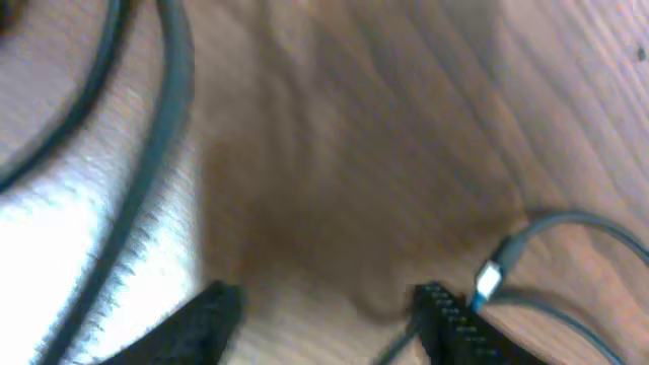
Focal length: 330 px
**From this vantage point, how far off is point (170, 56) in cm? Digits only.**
9.1

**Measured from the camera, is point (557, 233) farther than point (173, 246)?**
Yes.

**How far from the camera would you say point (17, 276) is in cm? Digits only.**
8.7

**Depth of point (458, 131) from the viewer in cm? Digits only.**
12.1

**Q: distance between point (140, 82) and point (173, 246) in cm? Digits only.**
4.7

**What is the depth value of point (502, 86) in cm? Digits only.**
12.4

